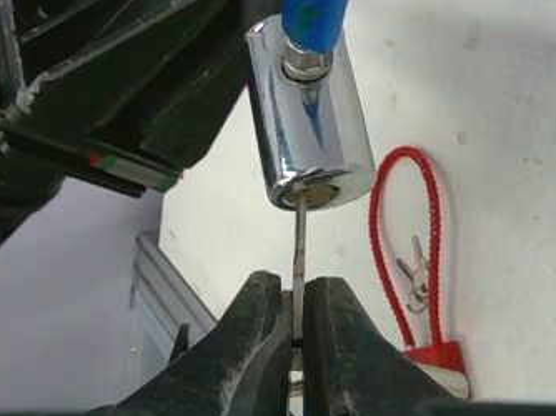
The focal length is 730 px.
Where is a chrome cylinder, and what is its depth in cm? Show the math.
Position in the image: (308, 118)
Edge pixels: (255, 120), (358, 101)
Apparent span = sqrt((358 - 255)**2 + (120 - 101)**2) = 105 px
Actual span ~ 2.3 cm
Distance = focal length * actual span / apparent span = 730 * 2.3 / 105 = 16.0 cm
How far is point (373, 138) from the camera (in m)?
0.419
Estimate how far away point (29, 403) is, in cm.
76.9
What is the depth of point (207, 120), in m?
0.217
